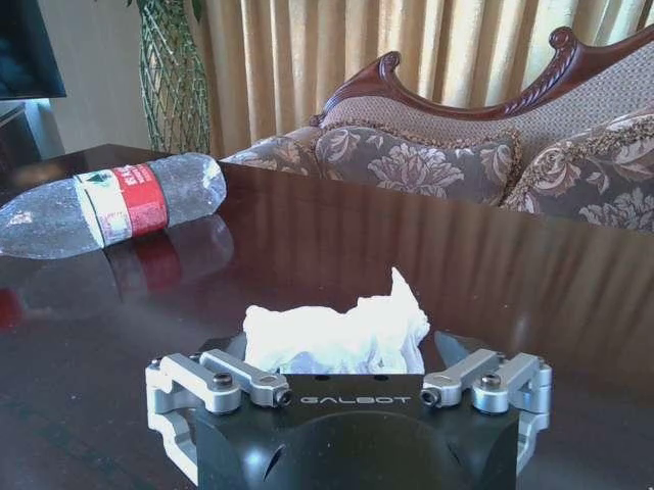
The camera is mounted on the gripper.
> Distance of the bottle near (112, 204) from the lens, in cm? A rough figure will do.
32 cm
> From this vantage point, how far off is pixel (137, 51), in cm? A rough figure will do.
256 cm
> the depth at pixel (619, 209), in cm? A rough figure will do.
108 cm
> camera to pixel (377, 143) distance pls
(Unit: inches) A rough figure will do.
55 in
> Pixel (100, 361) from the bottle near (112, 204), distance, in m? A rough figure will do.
0.14 m
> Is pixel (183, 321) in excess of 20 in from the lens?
nope
